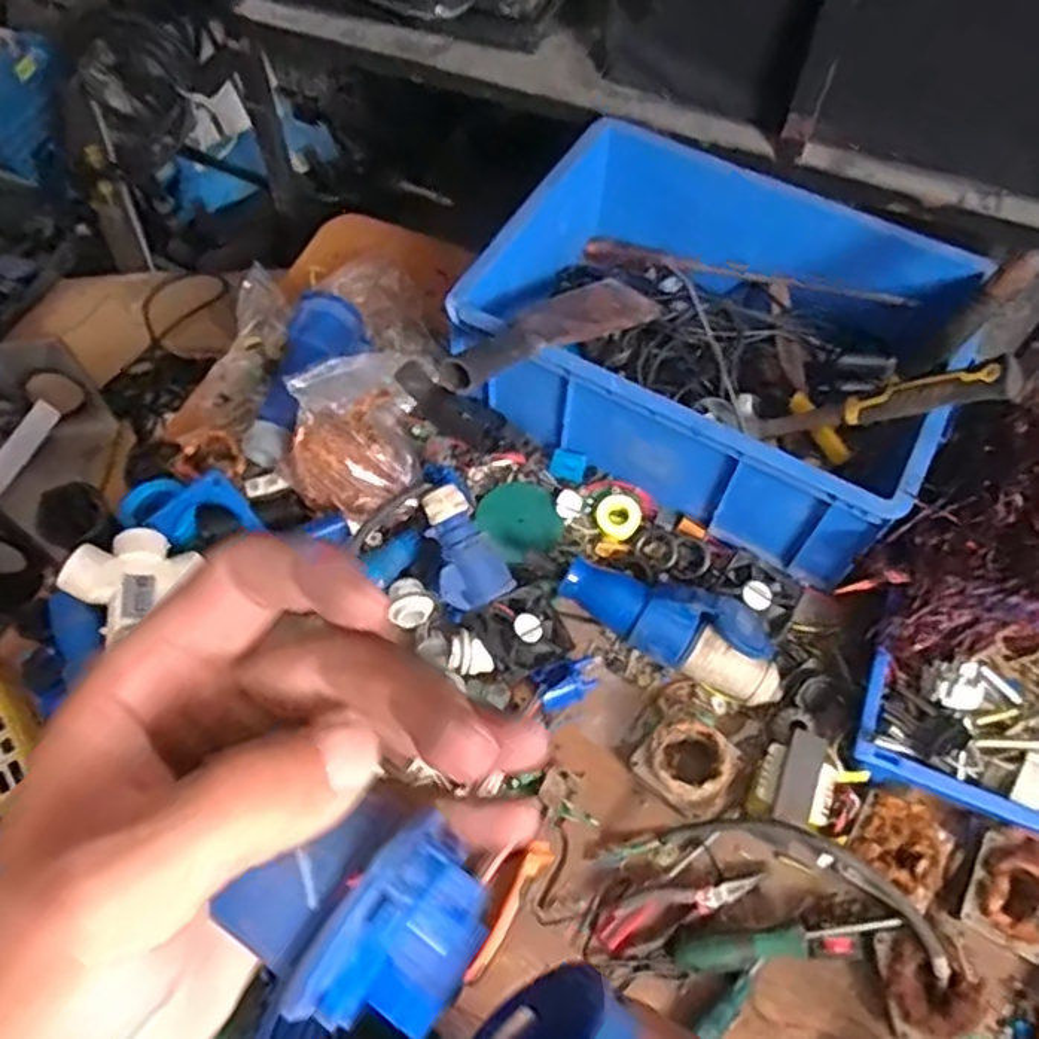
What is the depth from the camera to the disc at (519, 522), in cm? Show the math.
Edge pixels: (477, 527), (553, 496)
Physical size across the line of sight ≈ 8.8 cm
Size in the image = sqrt((553 - 477)^2 + (527 - 496)^2) = 82 px
Focal length ≈ 840 px
Depth = focal length * physical size / size in the image = 840 * 8.8 / 82 = 90.1 cm
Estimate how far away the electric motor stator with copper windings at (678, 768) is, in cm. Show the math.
Edge pixels: (646, 738), (726, 803)
Physical size across the line of sight ≈ 9.7 cm
Size in the image = sqrt((726 - 646)^2 + (803 - 738)^2) = 103 px
Depth = focal length * physical size / size in the image = 840 * 9.7 / 103 = 79.1 cm
